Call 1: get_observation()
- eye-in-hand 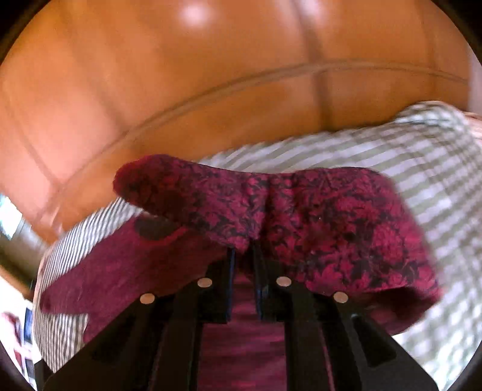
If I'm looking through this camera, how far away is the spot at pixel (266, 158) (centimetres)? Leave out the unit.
29.6

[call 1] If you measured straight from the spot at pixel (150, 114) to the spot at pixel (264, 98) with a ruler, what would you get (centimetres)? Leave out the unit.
22.5

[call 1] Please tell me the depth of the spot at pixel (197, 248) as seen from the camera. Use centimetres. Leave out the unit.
20.6

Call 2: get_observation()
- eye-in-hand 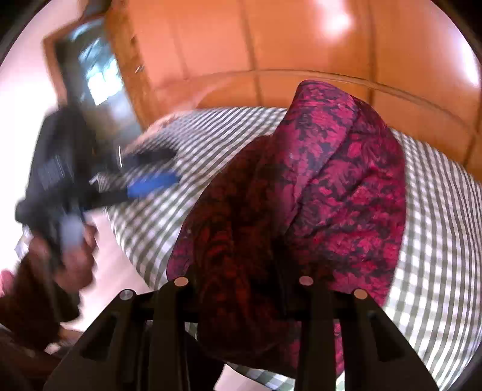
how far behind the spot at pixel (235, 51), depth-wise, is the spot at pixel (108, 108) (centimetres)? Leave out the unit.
179.5

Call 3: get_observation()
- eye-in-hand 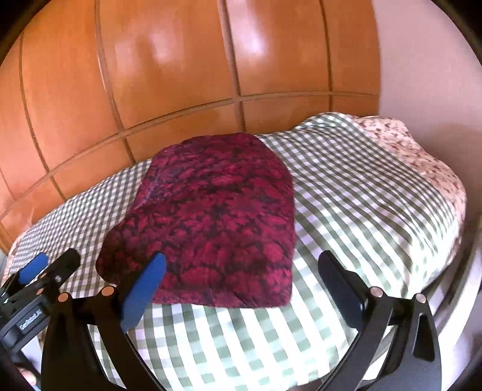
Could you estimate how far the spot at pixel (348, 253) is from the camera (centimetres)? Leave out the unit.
22.0

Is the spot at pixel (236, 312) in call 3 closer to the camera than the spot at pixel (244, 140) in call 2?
yes

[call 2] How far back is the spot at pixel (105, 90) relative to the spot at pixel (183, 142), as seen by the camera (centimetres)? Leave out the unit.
156.7

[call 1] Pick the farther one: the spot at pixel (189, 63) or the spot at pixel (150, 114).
spot at pixel (150, 114)

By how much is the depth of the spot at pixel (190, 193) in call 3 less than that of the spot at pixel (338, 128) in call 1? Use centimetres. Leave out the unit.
16.1

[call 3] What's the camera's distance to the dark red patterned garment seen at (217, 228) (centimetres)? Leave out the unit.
15.7

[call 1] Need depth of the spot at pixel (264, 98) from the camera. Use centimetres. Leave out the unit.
30.6

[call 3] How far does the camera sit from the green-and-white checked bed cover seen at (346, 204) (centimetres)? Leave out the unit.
29.8

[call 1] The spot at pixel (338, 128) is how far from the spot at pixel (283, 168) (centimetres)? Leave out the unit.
20.9

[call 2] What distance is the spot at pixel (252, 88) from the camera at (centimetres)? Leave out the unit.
56.9

